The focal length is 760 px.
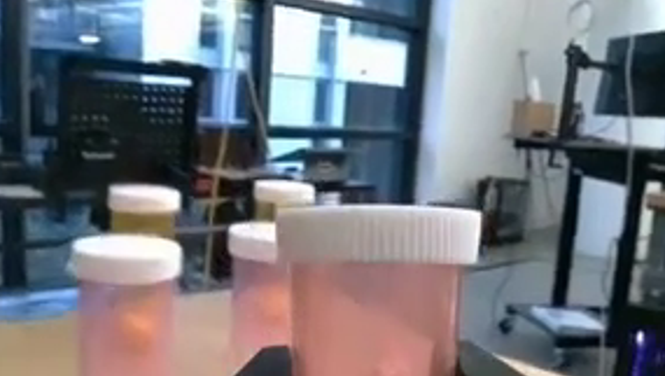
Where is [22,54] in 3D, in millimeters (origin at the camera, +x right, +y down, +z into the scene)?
(-1483, -632, 3597)

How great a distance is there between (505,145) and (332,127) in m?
1.377

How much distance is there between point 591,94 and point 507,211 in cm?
215.5

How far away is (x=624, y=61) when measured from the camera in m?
3.270

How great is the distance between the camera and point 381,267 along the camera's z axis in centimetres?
8.8

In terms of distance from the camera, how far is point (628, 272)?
3235mm

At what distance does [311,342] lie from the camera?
9.1 centimetres

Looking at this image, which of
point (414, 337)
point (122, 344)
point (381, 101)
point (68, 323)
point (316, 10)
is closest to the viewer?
point (414, 337)

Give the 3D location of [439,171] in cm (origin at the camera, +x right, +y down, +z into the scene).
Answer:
(72.5, -10.3, 521.1)

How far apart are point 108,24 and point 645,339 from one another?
2.925 m

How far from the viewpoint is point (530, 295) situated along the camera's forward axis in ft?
13.733

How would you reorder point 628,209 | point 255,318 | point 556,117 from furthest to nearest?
point 556,117 > point 628,209 > point 255,318

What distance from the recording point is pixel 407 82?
531.5 cm

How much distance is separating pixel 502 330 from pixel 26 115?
254.0 cm

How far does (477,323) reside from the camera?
3.802m

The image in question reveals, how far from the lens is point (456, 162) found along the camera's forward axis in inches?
208.16

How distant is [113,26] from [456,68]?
235.7 cm

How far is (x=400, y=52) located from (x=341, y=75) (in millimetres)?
549

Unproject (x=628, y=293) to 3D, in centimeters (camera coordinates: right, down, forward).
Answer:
(126.3, 45.2, 325.4)

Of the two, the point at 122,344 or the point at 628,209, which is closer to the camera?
the point at 122,344

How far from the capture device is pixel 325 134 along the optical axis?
489.6 centimetres

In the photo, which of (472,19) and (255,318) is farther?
(472,19)

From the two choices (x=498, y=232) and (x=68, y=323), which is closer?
(x=68, y=323)
